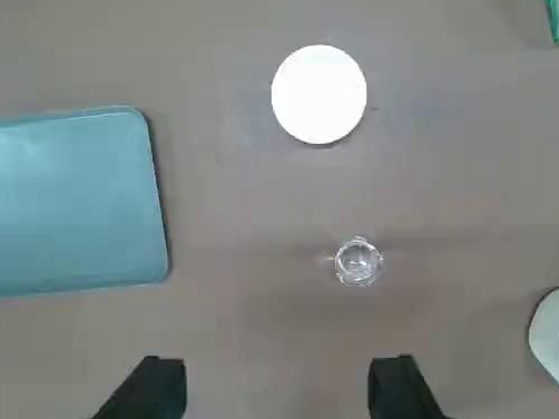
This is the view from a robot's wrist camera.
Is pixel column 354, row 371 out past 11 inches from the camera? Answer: Yes.
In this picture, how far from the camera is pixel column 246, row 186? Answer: Roughly 23.9 inches.
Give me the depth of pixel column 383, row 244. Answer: Roughly 23.6 inches.
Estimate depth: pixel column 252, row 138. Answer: Roughly 23.5 inches.
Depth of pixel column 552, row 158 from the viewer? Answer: Roughly 22.1 inches.
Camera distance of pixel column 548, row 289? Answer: Roughly 23.0 inches.
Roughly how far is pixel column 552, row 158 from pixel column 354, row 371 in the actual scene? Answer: Roughly 16.1 inches.
